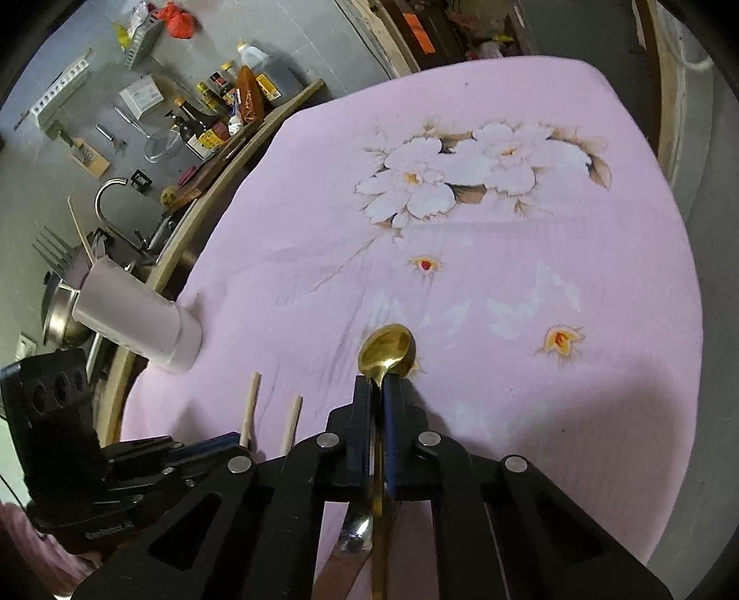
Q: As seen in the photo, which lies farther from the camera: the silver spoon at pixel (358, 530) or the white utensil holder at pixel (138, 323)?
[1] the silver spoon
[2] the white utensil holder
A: 2
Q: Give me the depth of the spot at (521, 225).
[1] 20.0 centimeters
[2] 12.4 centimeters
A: 2
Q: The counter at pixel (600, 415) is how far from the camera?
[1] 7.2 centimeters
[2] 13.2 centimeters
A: 1
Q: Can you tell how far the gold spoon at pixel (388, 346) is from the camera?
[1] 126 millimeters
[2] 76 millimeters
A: 1
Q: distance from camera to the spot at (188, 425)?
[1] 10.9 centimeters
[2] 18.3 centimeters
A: 2
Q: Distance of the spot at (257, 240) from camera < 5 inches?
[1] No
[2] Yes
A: 1
